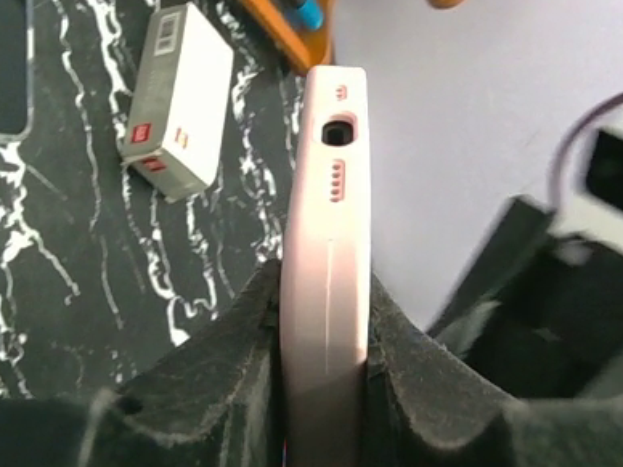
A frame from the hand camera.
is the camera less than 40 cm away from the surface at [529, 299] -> Yes
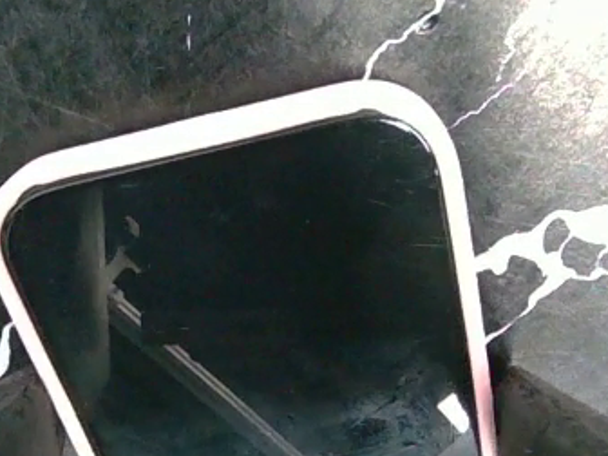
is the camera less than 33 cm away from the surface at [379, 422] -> Yes
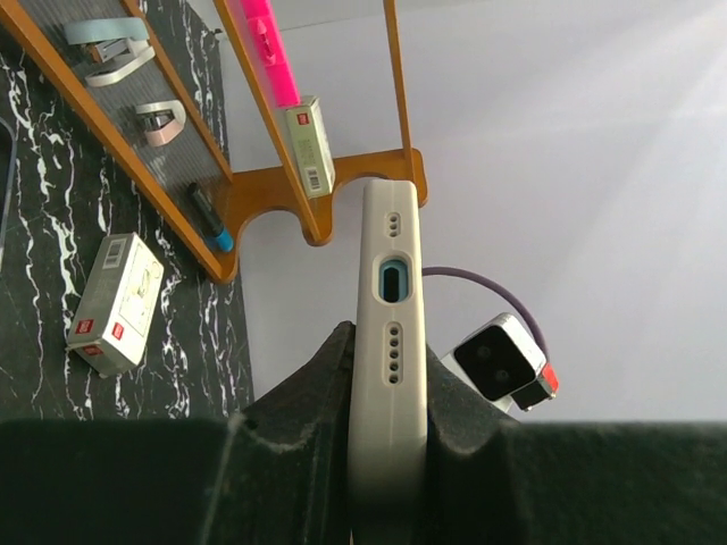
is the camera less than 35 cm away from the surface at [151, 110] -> No
